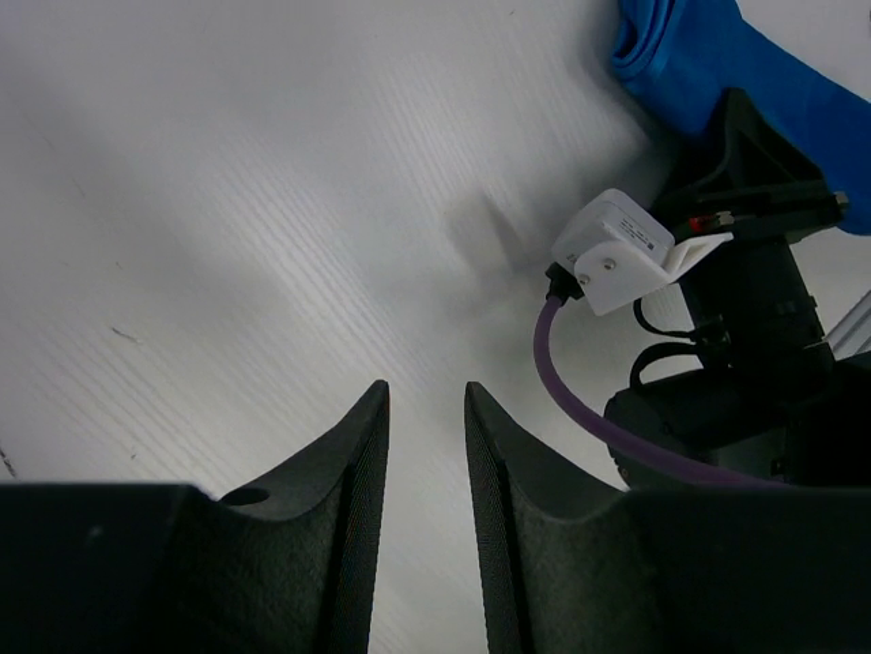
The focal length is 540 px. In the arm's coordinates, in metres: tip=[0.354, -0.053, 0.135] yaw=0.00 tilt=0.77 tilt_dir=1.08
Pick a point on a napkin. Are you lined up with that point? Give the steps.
Napkin: at (708, 56)
Where the gripper would land if lowered vertically: (319, 318)
Offset right in the picture ≈ 0.227 m
Offset up in the picture ≈ 0.139 m
Picture right, in the arm's axes = (cos(yaw), sin(yaw)) = (cos(0.00), sin(0.00)) = (1.000, 0.000)
Picture up, in the arm's axes = (-sin(yaw), cos(yaw)) = (0.000, 1.000)
Move = offset right × picture right + offset up × picture up = 0.227 × (1.000, 0.000) + 0.139 × (0.000, 1.000) = (0.227, 0.139) m
New position = tip + move = (0.354, -0.053) + (0.227, 0.139) = (0.581, 0.086) m
Distance to move = √(0.227² + 0.139²) = 0.266 m
Lined up (within 0.02 m)? 0.266 ≥ 0.02, so no
